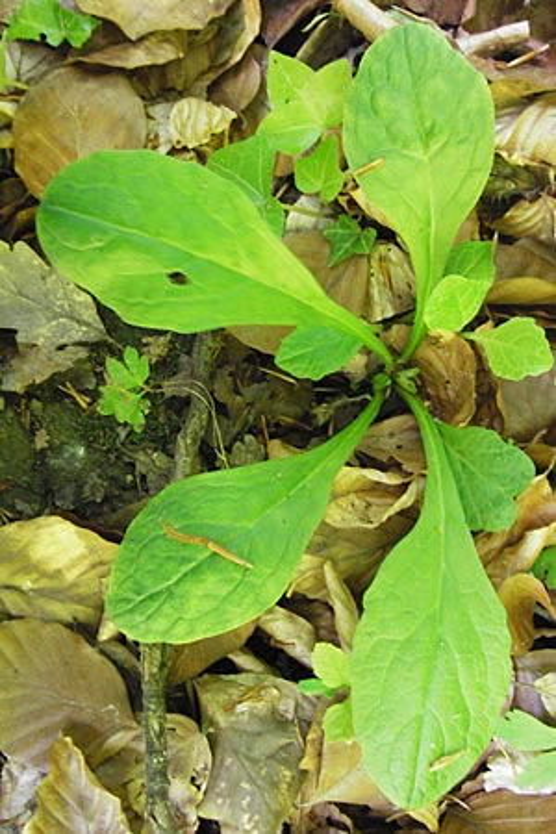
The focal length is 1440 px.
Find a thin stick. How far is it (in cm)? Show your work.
Location: (204, 543)
Opposite edges: (164, 527), (251, 564)
Size in pixels = sqrt((251 - 164)^2 + (564 - 527)^2) = 95 px
Real size ≈ 2.2 cm
Depth = focal length * real size / size in pixels = 1440 * 2.2 / 95 = 33.3 cm
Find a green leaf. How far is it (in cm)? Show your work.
Location: (429, 647)
Opposite edges: (417, 807), (421, 406)
Size in pixels = sqrt((421 - 417)^2 + (807 - 406)^2) = 401 px
Real size ≈ 9.3 cm
Depth = focal length * real size / size in pixels = 1440 * 9.3 / 401 = 33.4 cm
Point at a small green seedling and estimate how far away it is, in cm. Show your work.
Location: (126, 390)
Opposite edges: (126, 347), (134, 430)
Size in pixels = sqrt((134 - 126)^2 + (430 - 347)^2) = 83 px
Real size ≈ 2.2 cm
Depth = focal length * real size / size in pixels = 1440 * 2.2 / 83 = 38.2 cm
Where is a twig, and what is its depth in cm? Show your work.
Location: (195, 406)
Opposite edges: (182, 477), (210, 332)
Size in pixels = sqrt((210 - 182)^2 + (477 - 332)^2) = 148 px
Real size ≈ 3.8 cm
Depth = focal length * real size / size in pixels = 1440 * 3.8 / 148 = 37.0 cm
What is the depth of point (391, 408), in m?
0.383
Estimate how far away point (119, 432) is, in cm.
38.2
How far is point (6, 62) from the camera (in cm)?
37.8
